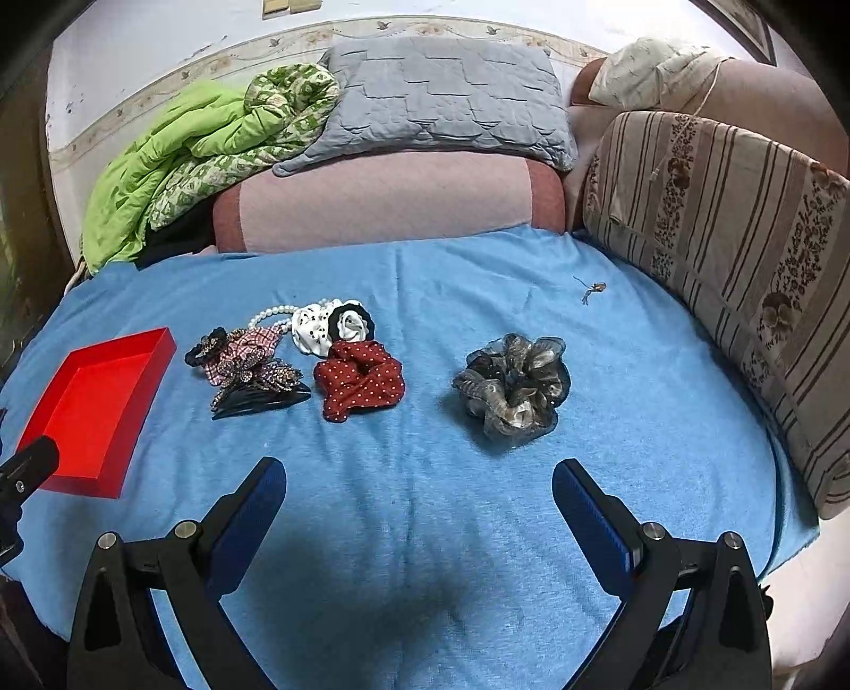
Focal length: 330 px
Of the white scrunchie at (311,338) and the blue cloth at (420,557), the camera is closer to the blue cloth.
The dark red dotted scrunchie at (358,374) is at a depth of 28 cm.
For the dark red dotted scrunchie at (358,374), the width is 7 cm.
